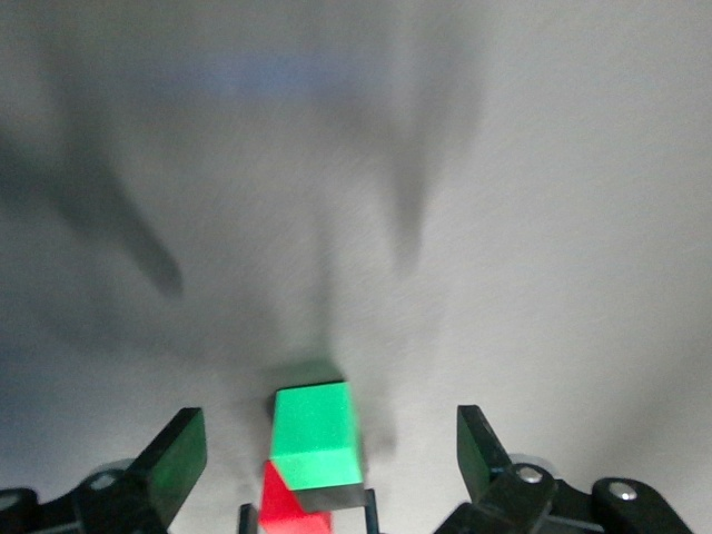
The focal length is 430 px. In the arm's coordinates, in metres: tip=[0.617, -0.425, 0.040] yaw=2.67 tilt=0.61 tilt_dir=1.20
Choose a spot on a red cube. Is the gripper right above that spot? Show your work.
Red cube: at (292, 506)
Where the gripper would land: (329, 345)
Error right in the image ≈ -0.026 m
Error up in the image ≈ -0.085 m
Image right, in the arm's axes = (cos(yaw), sin(yaw)) = (cos(2.67), sin(2.67)) = (-0.891, 0.454)
Image up, in the arm's axes = (-sin(yaw), cos(yaw)) = (-0.454, -0.891)
Move = error right × image right + error up × image up = -0.026 × (-0.891, 0.454) + (-0.085) × (-0.454, -0.891) = (0.062, 0.064) m
Target = tip + move = (0.617, -0.425) + (0.062, 0.064) = (0.679, -0.361) m
Distance to move = √(0.062² + 0.064²) = 0.089 m
Lined up (within 0.02 m)? 0.089 ≥ 0.02, so no
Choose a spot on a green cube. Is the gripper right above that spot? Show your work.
Green cube: at (317, 435)
Where the gripper would land: (329, 345)
Error right in the image ≈ -0.008 m
Error up in the image ≈ -0.022 m
Image right, in the arm's axes = (cos(yaw), sin(yaw)) = (cos(2.67), sin(2.67)) = (-0.891, 0.454)
Image up, in the arm's axes = (-sin(yaw), cos(yaw)) = (-0.454, -0.891)
Move = error right × image right + error up × image up = -0.008 × (-0.891, 0.454) + (-0.022) × (-0.454, -0.891) = (0.017, 0.016) m
Target = tip + move = (0.617, -0.425) + (0.017, 0.016) = (0.634, -0.409) m
Distance to move = √(0.017² + 0.016²) = 0.023 m
Lined up (within 0.02 m)? 0.023 ≥ 0.02, so no
